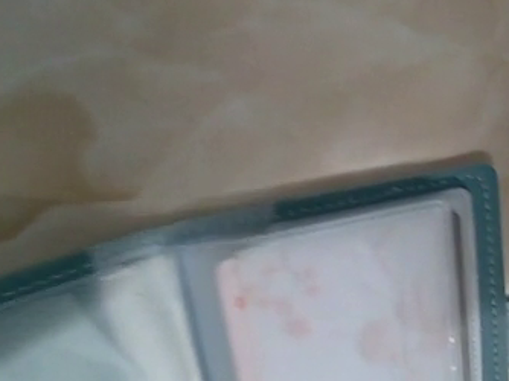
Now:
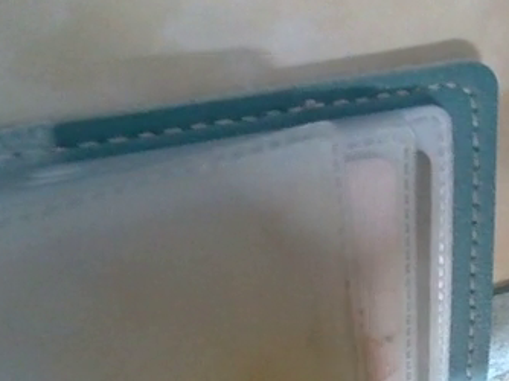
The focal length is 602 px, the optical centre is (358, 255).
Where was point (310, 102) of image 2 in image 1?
[394, 189]
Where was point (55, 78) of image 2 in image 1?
[274, 182]
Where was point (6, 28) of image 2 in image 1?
[256, 160]
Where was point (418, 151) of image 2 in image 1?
[451, 210]
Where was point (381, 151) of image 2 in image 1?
[432, 213]
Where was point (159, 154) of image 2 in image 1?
[322, 216]
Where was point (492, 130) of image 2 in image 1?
[498, 200]
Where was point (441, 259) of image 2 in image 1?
[470, 274]
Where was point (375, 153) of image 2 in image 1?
[429, 213]
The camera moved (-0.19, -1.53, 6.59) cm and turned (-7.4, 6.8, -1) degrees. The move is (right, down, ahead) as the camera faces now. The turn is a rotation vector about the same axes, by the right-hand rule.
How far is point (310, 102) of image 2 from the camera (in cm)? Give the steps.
In image 1: (394, 189)
Lens distortion: small
Without the rotation = (394, 189) rotated by (7.4, -6.8, 1) degrees = (324, 109)
Shift in x = 324 - 310 = 14 px
Pixels from centre = 324 - 358 = -34 px
Depth = (focal length * move right - pixels from centre * move ahead) / shift = (602 * (-0.19) - (-34) * 6.59) / 14 = (-114.38 - (-224.06)) / 14 = 109.68 / 14 = 7.8 cm
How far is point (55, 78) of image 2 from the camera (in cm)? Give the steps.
In image 1: (274, 182)
Lens distortion: small
Without the rotation = (274, 182) rotated by (7.4, -6.8, 1) degrees = (198, 96)
Shift in x = 198 - 55 = 143 px
Pixels from centre = 198 - 358 = -160 px
Depth = (focal length * move right - pixels from centre * move ahead) / shift = (602 * (-0.19) - (-160) * 6.59) / 143 = (-114.38 - (-1054.4)) / 143 = 940.02 / 143 = 6.6 cm
